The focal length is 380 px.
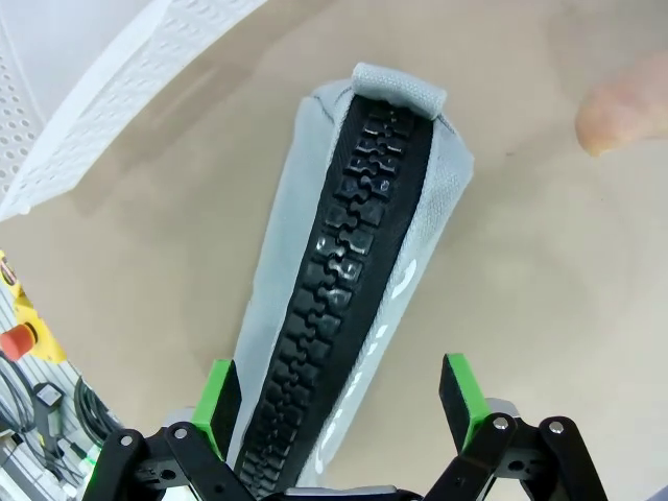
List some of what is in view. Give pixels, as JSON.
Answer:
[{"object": "grey pouch", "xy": [423, 209]}]

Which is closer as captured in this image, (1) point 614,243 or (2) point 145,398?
(1) point 614,243

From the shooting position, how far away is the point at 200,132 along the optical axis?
0.184 metres

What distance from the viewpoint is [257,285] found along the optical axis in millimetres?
204

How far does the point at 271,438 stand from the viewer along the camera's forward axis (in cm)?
12.2

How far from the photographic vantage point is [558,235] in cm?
17.5

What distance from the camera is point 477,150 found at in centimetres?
17.0

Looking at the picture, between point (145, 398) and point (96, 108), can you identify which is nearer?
point (96, 108)

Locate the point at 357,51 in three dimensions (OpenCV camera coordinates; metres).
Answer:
(0.011, -0.099, 0.164)

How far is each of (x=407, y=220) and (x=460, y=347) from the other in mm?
128

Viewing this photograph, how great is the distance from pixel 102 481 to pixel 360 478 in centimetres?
20.8

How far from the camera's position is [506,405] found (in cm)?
11.3

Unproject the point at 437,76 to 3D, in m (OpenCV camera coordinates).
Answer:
(0.049, -0.086, 0.162)

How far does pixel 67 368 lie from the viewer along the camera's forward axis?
43.3 centimetres

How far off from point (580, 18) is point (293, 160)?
0.568 feet

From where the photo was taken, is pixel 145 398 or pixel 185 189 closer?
pixel 185 189

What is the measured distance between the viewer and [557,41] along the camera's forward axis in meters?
0.146

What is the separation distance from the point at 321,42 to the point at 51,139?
131 millimetres
